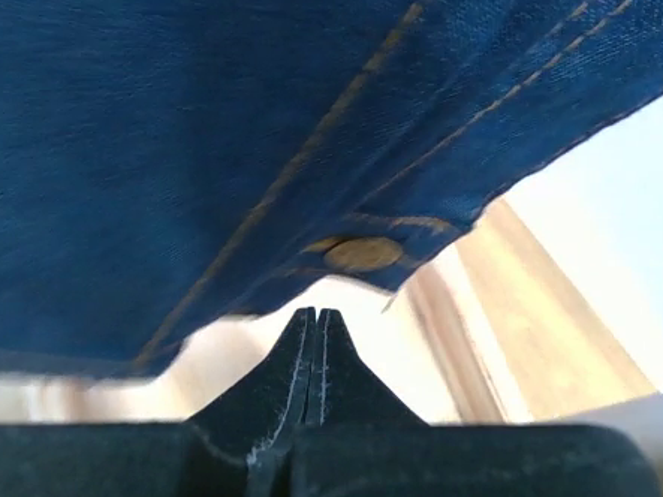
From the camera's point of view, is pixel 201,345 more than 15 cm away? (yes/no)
Yes
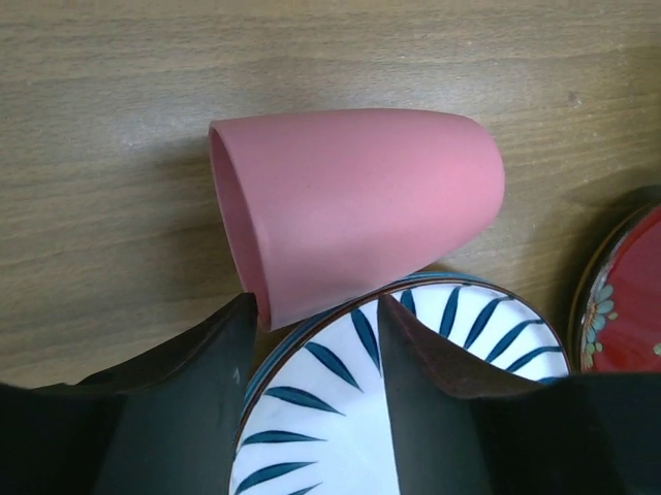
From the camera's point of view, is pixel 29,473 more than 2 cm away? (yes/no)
Yes
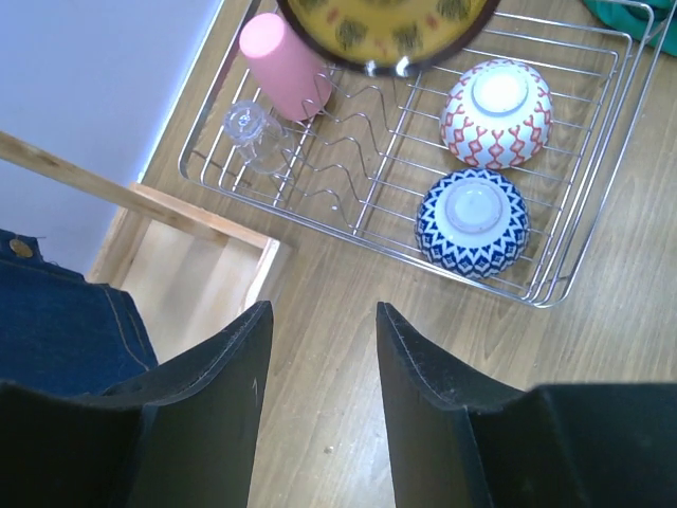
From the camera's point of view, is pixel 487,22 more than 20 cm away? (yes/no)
Yes
